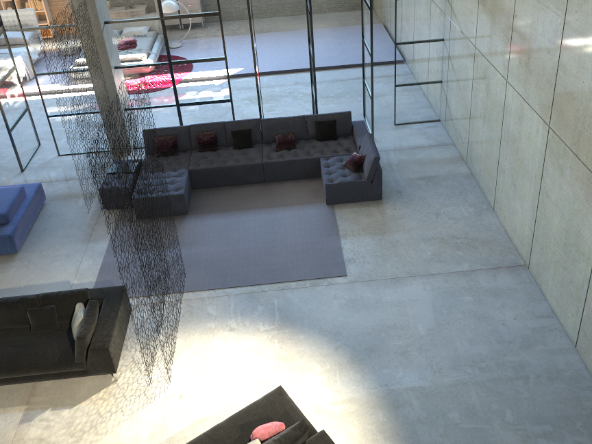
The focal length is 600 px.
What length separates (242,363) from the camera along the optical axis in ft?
25.2

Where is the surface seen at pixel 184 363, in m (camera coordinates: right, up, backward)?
(-1.36, -1.70, -7.74)

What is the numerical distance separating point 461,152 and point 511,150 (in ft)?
8.16

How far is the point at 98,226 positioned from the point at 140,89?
291 centimetres

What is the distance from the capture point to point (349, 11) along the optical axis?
18.5 metres

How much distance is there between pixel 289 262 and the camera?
9.06m

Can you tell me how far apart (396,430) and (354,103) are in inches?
313

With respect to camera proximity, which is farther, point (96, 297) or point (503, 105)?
point (503, 105)

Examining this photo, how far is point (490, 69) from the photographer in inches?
351

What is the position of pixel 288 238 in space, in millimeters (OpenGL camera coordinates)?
(-110, -238, -9512)

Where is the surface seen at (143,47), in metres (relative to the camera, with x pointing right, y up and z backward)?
(-2.85, 3.23, -10.92)

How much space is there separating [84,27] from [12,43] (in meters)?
6.64

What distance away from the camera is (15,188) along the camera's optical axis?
10.2m

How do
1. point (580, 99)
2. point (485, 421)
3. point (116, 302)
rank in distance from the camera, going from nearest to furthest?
point (580, 99) < point (485, 421) < point (116, 302)

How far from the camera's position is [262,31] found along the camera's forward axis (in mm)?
17516

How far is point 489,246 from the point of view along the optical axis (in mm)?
9016

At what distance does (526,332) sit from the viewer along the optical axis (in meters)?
7.69

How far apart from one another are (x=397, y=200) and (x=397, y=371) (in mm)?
3468

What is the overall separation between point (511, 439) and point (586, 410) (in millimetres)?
941

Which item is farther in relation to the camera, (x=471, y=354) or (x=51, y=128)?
(x=51, y=128)

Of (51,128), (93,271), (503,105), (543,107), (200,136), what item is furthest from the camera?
(51,128)

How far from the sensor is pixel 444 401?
7.03 meters
